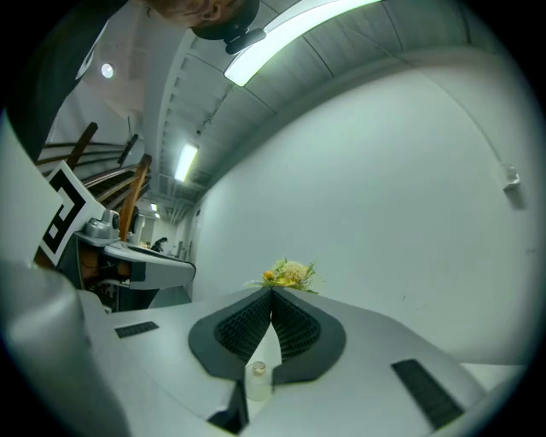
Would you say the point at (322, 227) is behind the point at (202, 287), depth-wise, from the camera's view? no
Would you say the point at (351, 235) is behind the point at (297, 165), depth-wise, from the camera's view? no
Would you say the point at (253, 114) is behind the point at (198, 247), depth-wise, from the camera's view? no
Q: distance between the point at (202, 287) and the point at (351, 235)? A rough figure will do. 1.70 m
